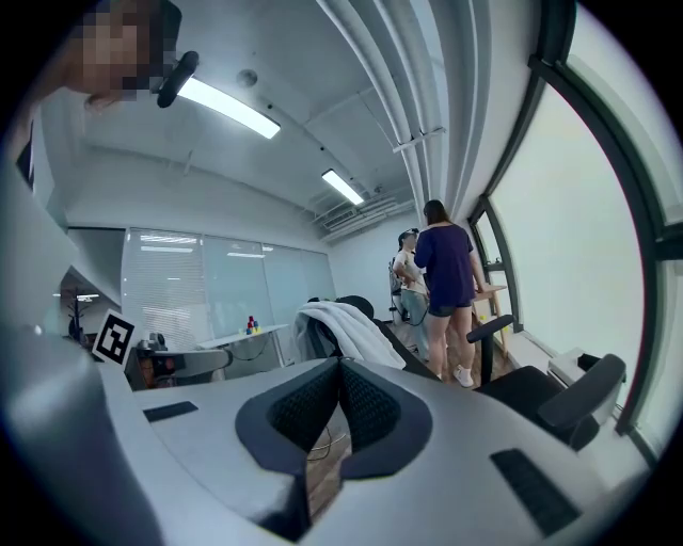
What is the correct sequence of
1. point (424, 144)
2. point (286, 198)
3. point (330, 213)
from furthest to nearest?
point (330, 213)
point (286, 198)
point (424, 144)

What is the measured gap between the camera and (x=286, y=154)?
7.301 ft

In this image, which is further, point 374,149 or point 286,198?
point 286,198

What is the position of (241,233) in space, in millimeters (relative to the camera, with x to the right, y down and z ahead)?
(-1805, -791, 2627)

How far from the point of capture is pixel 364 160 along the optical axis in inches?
104.70

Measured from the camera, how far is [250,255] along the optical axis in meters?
2.727

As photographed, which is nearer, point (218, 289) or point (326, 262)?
point (218, 289)

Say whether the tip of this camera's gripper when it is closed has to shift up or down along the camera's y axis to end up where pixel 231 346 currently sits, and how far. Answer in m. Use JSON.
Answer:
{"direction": "down", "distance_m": 0.977}

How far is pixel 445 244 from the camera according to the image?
3.600ft

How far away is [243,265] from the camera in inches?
101.23

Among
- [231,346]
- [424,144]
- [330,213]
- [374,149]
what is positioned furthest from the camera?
[330,213]

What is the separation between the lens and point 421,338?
1.785m

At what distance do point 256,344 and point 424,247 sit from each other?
2.698 meters

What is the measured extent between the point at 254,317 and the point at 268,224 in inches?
76.30

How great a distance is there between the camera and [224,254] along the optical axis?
90.67 inches

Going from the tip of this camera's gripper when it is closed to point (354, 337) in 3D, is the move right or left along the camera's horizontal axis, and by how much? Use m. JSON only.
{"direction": "right", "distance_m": 0.044}

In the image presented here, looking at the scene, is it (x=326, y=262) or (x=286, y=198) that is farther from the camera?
(x=326, y=262)

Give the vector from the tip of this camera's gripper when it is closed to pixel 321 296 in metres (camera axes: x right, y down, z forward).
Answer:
(-0.480, 0.491, 4.039)

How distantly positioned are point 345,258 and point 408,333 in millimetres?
2661

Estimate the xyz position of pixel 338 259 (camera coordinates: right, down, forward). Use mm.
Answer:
(-49, -491, 4758)

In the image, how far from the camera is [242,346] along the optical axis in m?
2.149

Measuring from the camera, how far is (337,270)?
15.609 ft

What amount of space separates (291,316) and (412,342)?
2344mm

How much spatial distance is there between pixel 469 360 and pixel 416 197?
76.43 inches

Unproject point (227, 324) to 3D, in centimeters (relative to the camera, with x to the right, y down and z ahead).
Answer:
(-170.2, 73.5, 209.4)

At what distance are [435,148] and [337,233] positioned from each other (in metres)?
3.463

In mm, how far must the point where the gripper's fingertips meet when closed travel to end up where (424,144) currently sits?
1608
